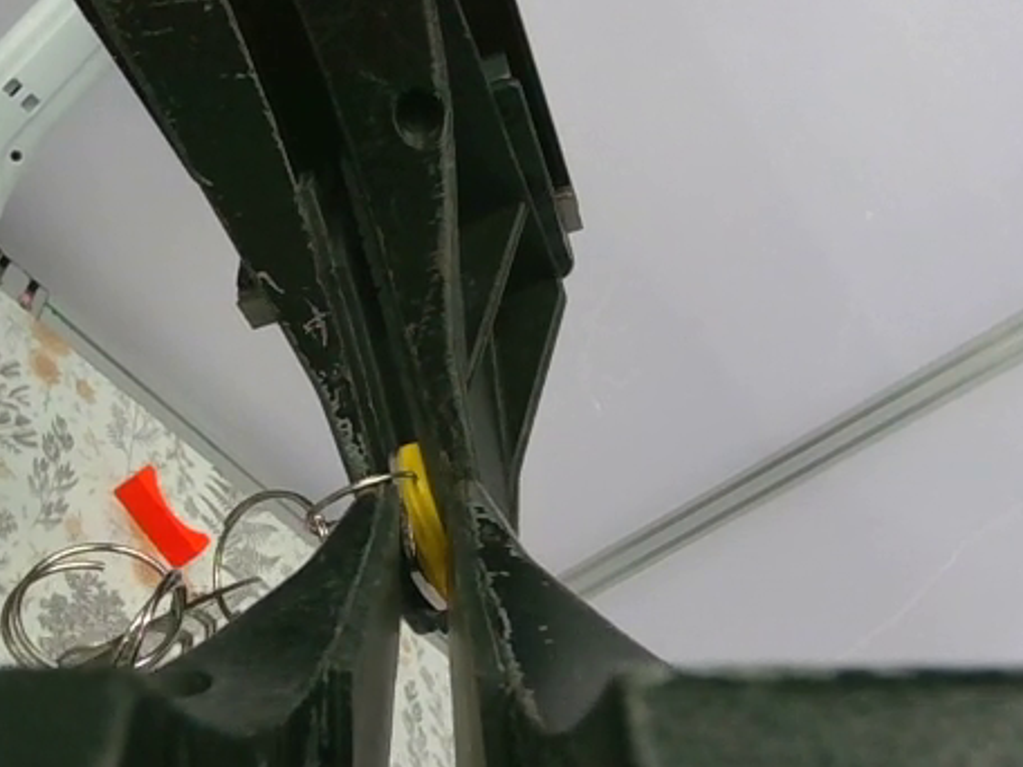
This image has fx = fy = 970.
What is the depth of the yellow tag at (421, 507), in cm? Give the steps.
Physical span ≈ 2.4 cm
Edges: (406, 447), (445, 597)
Span in the image = √((445 - 406)² + (597 - 447)²) = 155 px
Depth = focal length × physical span / span in the image = 970 × 2.4 / 155 = 15.0 cm
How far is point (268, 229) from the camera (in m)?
0.161
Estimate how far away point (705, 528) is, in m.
1.047
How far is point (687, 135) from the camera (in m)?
0.818
